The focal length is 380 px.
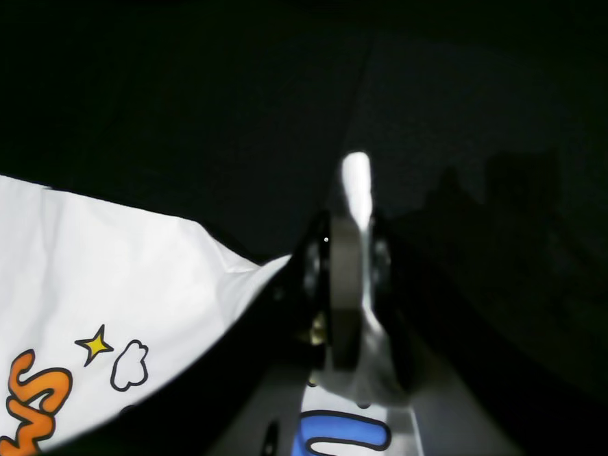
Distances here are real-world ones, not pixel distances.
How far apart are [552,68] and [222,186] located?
0.272 m

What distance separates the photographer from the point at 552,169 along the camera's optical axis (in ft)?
0.822

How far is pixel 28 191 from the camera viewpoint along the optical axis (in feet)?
1.147

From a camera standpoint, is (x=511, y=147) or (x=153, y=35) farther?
(x=153, y=35)

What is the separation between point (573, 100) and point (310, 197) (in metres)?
0.212

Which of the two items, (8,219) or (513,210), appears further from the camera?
(8,219)

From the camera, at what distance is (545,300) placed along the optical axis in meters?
0.234

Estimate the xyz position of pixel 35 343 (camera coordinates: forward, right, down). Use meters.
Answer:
(0.314, -0.201, 0.088)

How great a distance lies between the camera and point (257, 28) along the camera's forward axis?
33.2cm

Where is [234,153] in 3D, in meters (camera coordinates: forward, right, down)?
(0.310, -0.054, -0.059)

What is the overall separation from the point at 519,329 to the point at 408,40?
0.779 feet

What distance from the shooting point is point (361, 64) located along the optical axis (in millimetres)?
303

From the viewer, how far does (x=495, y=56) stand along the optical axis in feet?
0.915

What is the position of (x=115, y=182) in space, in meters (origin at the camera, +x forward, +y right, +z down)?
(0.327, -0.149, -0.037)

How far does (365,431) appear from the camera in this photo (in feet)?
0.770

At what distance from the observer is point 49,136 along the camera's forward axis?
1.166 ft

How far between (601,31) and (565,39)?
0.094ft

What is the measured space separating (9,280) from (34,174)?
89 mm

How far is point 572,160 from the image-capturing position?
24.8 cm

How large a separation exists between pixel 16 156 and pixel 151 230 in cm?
15.4
